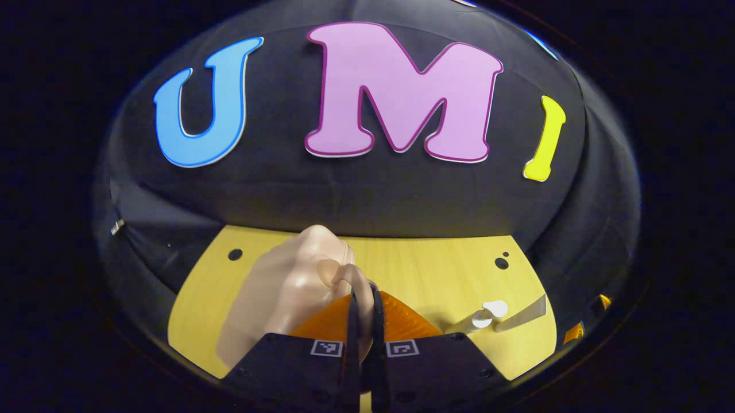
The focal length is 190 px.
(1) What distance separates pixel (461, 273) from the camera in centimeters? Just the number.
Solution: 44.1
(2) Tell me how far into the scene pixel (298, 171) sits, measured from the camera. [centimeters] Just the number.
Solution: 34.0
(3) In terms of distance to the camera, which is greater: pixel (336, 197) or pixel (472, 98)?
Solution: pixel (336, 197)
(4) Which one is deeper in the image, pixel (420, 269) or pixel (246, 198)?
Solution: pixel (420, 269)
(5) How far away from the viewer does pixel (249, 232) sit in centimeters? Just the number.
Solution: 51.6
